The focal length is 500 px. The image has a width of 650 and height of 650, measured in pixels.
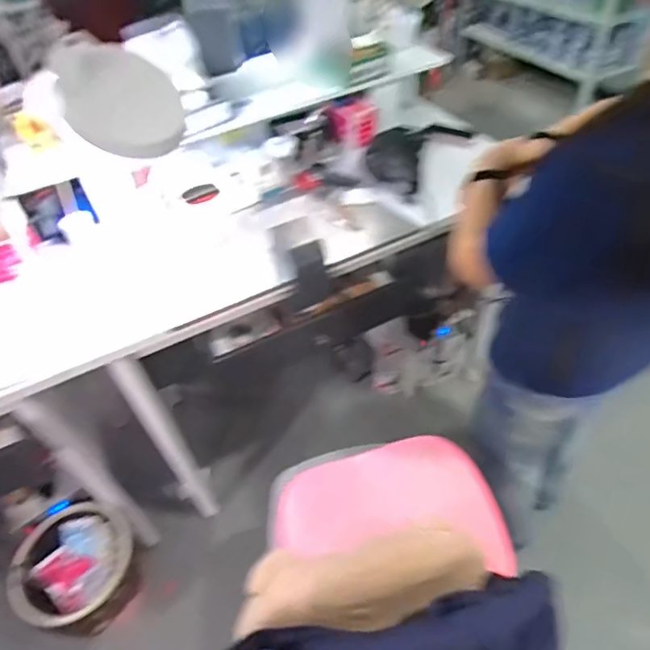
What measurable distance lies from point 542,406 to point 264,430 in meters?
0.954

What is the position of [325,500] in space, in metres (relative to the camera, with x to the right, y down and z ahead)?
(0.001, 0.360, 1.018)

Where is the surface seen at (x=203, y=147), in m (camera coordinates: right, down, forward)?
(-0.311, -0.453, 1.272)

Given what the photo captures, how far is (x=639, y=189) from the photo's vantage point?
1.772 ft

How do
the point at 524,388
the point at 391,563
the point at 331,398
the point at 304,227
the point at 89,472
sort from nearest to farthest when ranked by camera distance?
the point at 391,563
the point at 524,388
the point at 304,227
the point at 89,472
the point at 331,398

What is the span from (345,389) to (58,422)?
3.104 feet

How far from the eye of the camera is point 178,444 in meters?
1.505

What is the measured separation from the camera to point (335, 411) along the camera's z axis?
71.04 inches

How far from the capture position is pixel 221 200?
127.0cm

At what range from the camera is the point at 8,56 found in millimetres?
1070

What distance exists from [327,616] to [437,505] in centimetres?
41.0

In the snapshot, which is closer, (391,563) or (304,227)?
(391,563)

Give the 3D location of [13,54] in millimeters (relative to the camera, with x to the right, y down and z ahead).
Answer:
(-681, -591, 1086)

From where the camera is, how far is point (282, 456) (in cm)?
175.4

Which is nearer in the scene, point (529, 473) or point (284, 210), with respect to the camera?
point (529, 473)

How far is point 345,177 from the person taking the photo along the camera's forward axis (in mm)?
1381

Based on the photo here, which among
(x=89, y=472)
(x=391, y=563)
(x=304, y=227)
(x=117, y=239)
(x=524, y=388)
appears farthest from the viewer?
(x=89, y=472)

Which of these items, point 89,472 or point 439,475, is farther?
point 89,472

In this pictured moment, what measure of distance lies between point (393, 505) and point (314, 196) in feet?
2.454

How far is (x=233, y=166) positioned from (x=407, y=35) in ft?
2.889

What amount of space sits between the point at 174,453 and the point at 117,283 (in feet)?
1.806

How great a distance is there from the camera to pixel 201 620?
1.488 metres

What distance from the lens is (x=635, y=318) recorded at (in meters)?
0.702
